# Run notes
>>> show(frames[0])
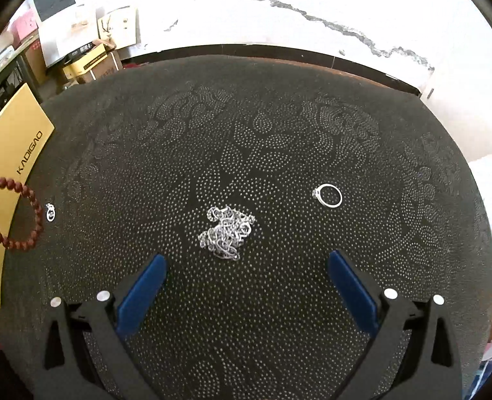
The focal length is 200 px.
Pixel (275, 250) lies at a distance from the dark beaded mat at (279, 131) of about 9.8 centimetres.
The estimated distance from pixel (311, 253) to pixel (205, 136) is 12.1 centimetres.
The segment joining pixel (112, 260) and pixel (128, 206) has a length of 4.1 centimetres.
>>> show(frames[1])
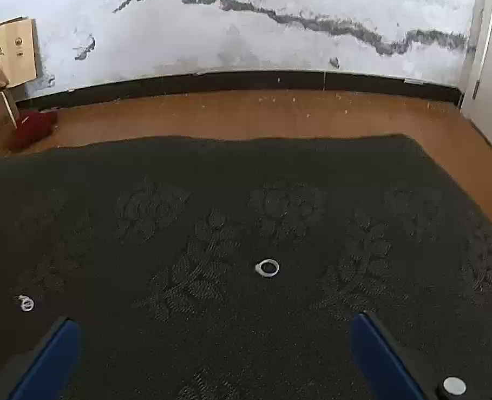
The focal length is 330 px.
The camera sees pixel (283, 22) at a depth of 135.8 centimetres.
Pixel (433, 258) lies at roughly 31.6 centimetres from the camera.
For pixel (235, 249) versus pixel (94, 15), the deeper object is pixel (94, 15).
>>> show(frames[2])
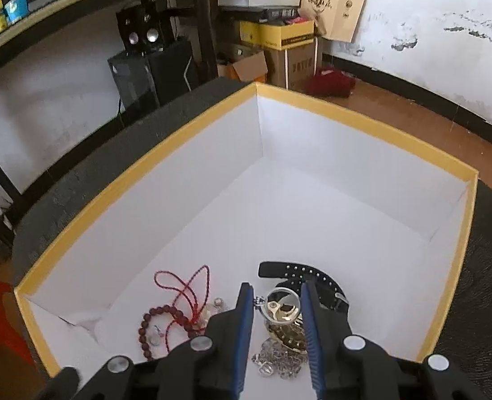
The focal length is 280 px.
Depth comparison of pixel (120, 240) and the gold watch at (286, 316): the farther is pixel (120, 240).
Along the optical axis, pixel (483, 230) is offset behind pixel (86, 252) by 4.2 centimetres.
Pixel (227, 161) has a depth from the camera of 30.5 centimetres.
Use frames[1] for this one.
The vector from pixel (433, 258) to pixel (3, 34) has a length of 178.0 centimetres.
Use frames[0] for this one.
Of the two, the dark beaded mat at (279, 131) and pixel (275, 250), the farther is the dark beaded mat at (279, 131).
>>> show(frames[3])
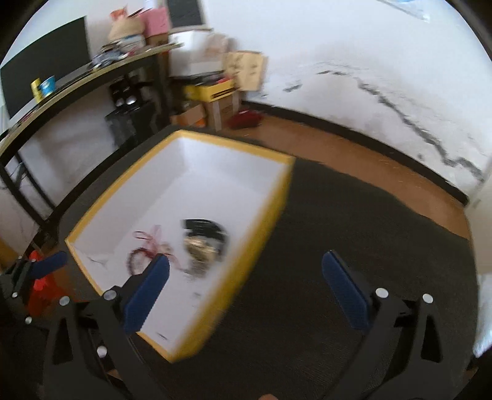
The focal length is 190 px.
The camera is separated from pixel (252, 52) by 112.2 centimetres.
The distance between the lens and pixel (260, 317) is 22.9 centimetres.
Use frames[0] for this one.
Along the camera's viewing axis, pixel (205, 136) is 15.6 centimetres out.
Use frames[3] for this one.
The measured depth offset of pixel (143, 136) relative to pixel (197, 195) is 60.3 centimetres.
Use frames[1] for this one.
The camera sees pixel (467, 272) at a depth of 29.9 centimetres.
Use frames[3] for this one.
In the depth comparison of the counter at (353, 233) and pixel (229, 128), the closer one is the counter at (353, 233).
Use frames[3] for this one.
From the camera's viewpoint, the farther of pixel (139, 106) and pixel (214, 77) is pixel (214, 77).
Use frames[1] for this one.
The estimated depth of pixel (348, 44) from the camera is 141.7 centimetres.
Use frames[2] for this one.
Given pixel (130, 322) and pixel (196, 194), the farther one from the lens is pixel (196, 194).
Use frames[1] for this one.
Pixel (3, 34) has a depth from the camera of 111.2 centimetres.
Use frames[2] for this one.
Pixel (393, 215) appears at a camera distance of 26.2 centimetres.
